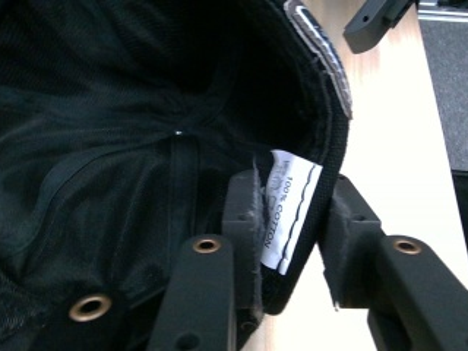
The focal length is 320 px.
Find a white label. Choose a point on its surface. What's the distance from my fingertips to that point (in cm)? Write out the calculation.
Where the fingertips would meet: at (286, 196), depth ≈ 11.4 cm
White label: at (287, 208), depth ≈ 9.0 cm
Forward = object depth - fingertip depth = 9.0 - 11.4 = -2.4 cm
Right of the fingertips ≈ -0.2 cm
Down from the fingertips ≈ 0.2 cm
Total distance = √(forward² + right² + down²) = √((-2.4)² + (-0.2)² + 0.2²) = 2.4 cm
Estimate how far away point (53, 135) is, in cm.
17.2
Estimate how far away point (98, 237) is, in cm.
16.5
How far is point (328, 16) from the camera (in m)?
0.23
